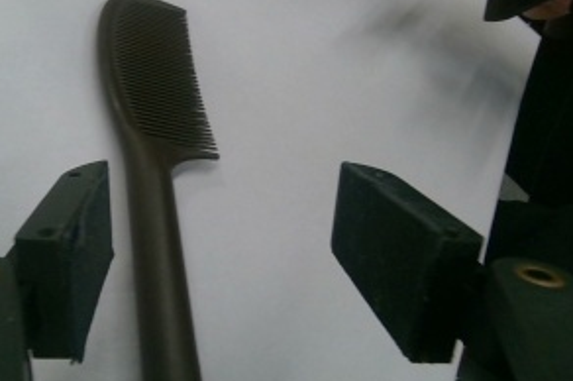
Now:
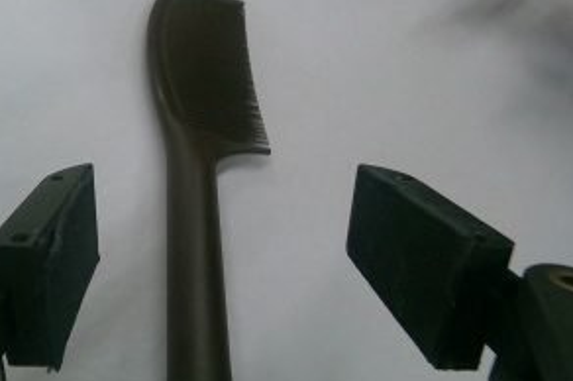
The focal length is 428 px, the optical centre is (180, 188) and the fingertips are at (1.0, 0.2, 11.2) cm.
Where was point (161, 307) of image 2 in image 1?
[129, 309]
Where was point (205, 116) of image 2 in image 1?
[157, 124]
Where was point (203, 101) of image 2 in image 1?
[155, 109]
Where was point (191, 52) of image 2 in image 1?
[141, 60]
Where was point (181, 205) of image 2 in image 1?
[143, 211]
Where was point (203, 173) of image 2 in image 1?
[161, 180]
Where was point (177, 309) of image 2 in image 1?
[147, 310]
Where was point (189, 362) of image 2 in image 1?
[162, 358]
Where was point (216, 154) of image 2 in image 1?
[171, 160]
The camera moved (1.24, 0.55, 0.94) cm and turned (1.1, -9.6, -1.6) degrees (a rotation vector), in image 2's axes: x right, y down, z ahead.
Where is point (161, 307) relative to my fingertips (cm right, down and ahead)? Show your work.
In image 1: (129, 309)
Lens distortion: small
Without the rotation = (129, 309) rotated by (-1.1, 9.6, 1.6) degrees = (197, 317)
Shift in x = 197 − 161 = 36 px
Pixels from centre = 197 − 180 = 17 px
Depth = (focal length × move right − pixels from centre × move ahead) ÷ shift = (428 × 1.24 − 17 × 0.94) ÷ 36 = (530.72 − 15.98) ÷ 36 = 514.74 ÷ 36 = 14.3 cm
Right of the camera = (x − centre x) × depth ÷ focal length = (161 − 180) × 14.3 ÷ 428 = -0.6 cm
Down from the camera = (y − centre y) × depth ÷ focal length = (307 − 188) × 14.3 ÷ 428 = 4.0 cm
From the fingertips = (right, down, depth) − fingertips = (-0.6, 4.0, 14.3) − (1.0, 0.2, 11.2) = (-1.6, 3.8, 3.1) cm
Between the fingers? no
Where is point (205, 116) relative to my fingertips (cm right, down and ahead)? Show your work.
In image 1: (157, 124)
Lens distortion: small
Without the rotation = (157, 124) rotated by (-1.1, 9.6, 1.6) degrees = (231, 132)
Shift in x = 231 − 205 = 26 px
Pixels from centre = 231 − 180 = 51 px
Depth = (focal length × move right − pixels from centre × move ahead) ÷ shift = (428 × 1.24 − 51 × 0.94) ÷ 26 = (530.72 − 47.94) ÷ 26 = 482.78 ÷ 26 = 18.6 cm
Right of the camera = (x − centre x) × depth ÷ focal length = (205 − 180) × 18.6 ÷ 428 = 1.1 cm
Down from the camera = (y − centre y) × depth ÷ focal length = (116 − 188) × 18.6 ÷ 428 = -3.1 cm
From the fingertips = (right, down, depth) − fingertips = (1.1, -3.1, 18.6) − (1.0, 0.2, 11.2) = (0.1, -3.3, 7.4) cm
Between the fingers? no
